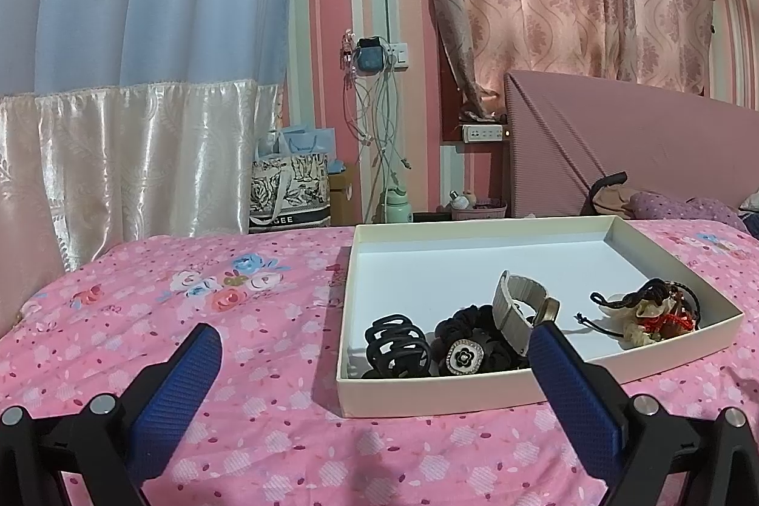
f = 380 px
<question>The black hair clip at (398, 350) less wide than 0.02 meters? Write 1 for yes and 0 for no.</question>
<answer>0</answer>
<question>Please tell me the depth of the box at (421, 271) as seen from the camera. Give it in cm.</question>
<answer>Roughly 37.2 centimeters.</answer>
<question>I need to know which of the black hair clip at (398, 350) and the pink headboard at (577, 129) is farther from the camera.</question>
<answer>The pink headboard.</answer>
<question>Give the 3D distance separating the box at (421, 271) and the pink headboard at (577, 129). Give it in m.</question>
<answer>Roughly 1.105 meters.</answer>
